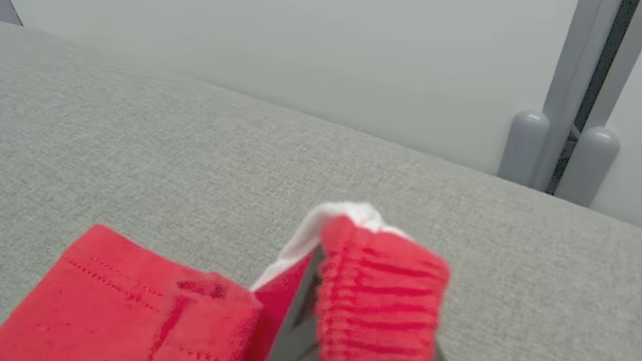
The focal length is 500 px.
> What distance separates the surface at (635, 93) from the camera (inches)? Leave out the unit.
17.6
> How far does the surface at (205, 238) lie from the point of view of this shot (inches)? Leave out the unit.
9.4
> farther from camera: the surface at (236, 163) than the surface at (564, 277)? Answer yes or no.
yes
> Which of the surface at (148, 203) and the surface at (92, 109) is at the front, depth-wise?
surface at (148, 203)
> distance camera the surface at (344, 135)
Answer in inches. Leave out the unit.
12.3
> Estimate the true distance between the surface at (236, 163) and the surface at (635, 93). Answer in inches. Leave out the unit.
15.3
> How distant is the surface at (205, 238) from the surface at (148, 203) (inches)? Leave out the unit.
1.6
